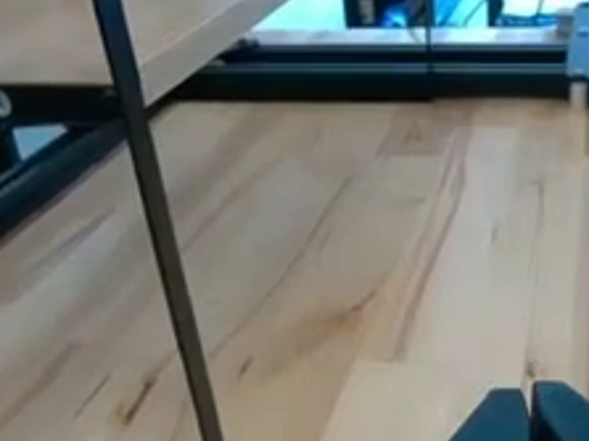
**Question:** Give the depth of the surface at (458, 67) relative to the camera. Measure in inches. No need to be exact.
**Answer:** Approximately 25 in.

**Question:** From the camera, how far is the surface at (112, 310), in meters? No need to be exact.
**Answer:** It's roughly 0.43 m from the lens.

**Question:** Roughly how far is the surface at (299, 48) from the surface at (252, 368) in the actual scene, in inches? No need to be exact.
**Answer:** 16 in or so.

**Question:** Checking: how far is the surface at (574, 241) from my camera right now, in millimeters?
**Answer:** That's 428 mm.

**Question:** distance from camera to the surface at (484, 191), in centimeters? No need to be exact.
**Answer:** It's 49 cm away.

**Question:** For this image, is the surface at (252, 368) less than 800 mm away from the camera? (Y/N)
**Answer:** Y

